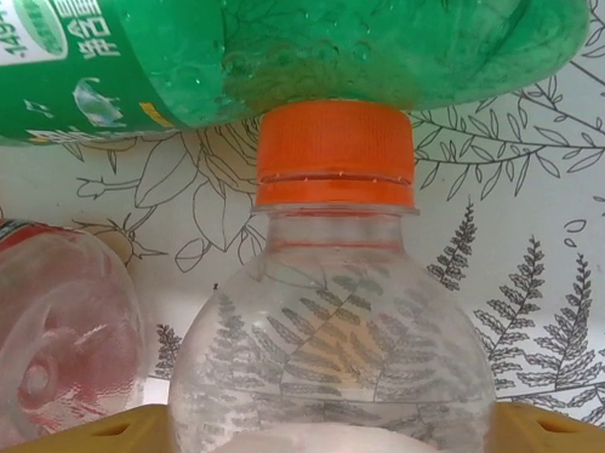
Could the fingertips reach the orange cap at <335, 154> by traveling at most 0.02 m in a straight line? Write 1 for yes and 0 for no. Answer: 0
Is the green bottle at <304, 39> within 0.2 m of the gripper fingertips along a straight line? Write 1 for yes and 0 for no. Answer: 1
